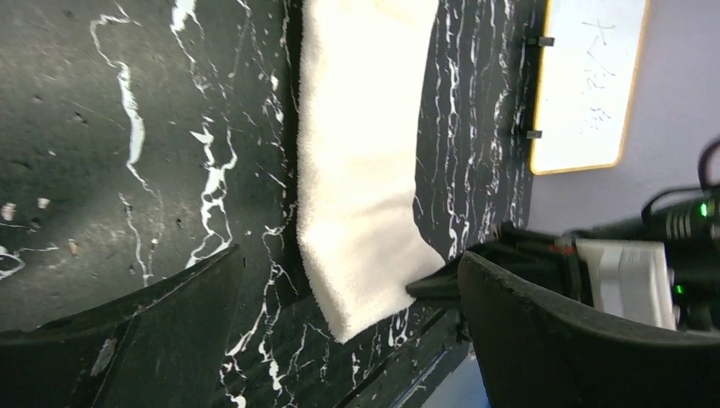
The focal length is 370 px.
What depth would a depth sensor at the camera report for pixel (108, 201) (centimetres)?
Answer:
18.0
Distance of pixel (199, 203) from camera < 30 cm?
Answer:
Yes.
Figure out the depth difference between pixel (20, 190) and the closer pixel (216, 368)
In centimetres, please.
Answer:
3.2
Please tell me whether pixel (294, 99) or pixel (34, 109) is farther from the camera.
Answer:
pixel (294, 99)
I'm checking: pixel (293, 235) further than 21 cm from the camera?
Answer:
Yes.
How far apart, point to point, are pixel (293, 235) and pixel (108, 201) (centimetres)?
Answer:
12.7
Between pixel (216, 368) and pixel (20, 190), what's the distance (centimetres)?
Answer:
11.8
